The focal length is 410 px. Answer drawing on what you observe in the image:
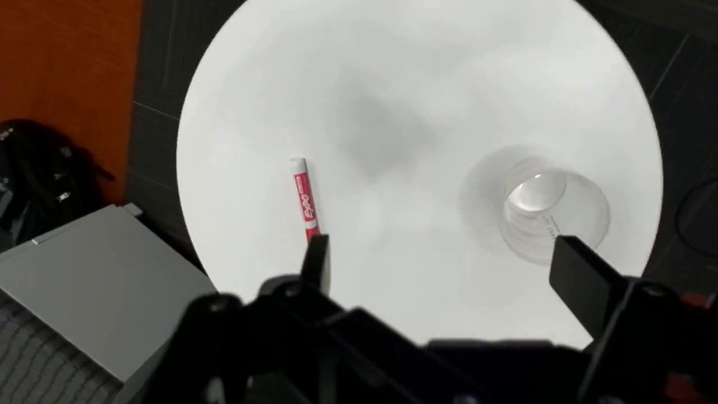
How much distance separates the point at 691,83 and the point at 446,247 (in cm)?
92.1

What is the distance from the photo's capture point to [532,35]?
42.7cm

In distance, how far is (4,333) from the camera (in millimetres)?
990

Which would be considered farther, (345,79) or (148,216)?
(148,216)

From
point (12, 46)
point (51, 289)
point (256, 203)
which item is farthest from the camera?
point (12, 46)

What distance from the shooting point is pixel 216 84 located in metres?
0.521

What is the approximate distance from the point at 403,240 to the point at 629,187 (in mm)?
266

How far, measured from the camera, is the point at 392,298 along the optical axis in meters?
0.576

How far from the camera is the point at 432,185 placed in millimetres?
507

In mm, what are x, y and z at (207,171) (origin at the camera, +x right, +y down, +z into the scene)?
(-214, -44, 571)

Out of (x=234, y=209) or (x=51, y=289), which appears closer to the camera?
(x=234, y=209)

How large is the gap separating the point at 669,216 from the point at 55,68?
6.337 feet

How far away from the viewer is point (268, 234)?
58.5 centimetres

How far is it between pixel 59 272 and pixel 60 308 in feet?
0.356

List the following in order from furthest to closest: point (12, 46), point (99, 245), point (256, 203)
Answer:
point (12, 46) → point (99, 245) → point (256, 203)

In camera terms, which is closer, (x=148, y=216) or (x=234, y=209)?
(x=234, y=209)

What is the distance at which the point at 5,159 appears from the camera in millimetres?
1319

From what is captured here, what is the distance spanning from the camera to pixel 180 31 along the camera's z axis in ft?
4.044

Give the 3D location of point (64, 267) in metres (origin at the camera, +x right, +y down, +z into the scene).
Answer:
(-0.801, 0.174, 1.110)

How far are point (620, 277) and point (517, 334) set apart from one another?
46.9cm

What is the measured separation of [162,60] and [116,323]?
78.8 centimetres

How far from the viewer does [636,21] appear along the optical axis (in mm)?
995

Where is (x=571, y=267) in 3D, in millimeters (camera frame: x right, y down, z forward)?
(73, 23, 144)
